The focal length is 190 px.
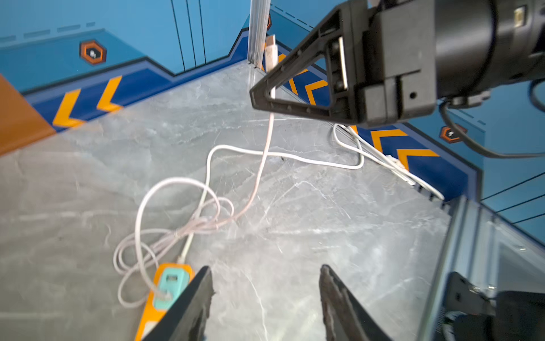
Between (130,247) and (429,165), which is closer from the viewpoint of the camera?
(130,247)

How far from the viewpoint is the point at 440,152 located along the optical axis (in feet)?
1.509

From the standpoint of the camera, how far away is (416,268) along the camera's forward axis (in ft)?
1.174

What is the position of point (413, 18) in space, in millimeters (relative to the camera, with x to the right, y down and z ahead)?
(75, -71, 98)

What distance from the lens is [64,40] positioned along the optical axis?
1.128 feet

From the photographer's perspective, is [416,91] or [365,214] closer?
[416,91]

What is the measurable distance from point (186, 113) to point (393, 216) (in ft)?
1.741

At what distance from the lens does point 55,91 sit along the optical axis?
376 millimetres

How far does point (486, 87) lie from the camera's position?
0.107 m

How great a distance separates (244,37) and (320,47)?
2.019 ft

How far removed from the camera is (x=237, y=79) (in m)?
0.591

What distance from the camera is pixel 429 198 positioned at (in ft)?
1.505

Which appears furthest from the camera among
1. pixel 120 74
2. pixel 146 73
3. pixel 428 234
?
pixel 146 73

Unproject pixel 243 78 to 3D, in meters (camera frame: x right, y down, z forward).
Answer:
(-0.070, -0.259, 0.597)

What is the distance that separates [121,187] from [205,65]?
1.362 ft

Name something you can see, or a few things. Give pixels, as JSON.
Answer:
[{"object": "charging cable", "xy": [189, 228]}]

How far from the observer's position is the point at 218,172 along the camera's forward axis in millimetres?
403

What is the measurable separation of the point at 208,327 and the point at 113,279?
6.06 inches
